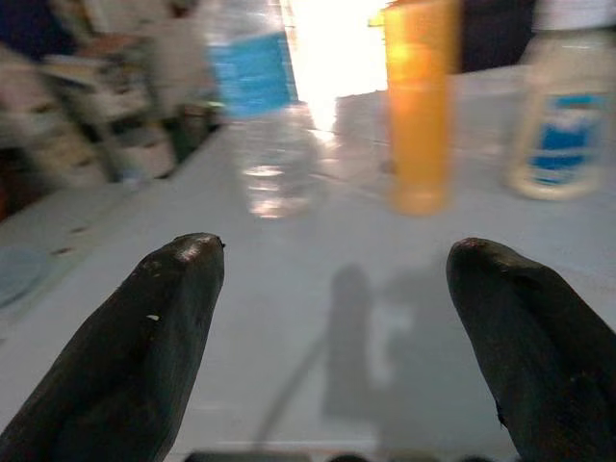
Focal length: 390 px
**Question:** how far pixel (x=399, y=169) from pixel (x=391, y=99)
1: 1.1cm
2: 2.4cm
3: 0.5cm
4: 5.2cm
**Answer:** 4

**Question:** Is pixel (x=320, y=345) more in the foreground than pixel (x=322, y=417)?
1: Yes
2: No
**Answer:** 2

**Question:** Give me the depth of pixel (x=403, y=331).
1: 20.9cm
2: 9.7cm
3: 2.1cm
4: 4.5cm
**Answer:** 1

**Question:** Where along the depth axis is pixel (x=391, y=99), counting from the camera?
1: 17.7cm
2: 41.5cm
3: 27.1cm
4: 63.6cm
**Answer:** 3

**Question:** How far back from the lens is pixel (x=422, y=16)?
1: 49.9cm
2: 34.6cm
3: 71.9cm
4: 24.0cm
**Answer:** 4

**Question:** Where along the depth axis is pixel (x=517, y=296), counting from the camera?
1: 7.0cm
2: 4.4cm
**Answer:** 1

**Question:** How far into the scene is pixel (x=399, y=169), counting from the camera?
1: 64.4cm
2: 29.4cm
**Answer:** 2

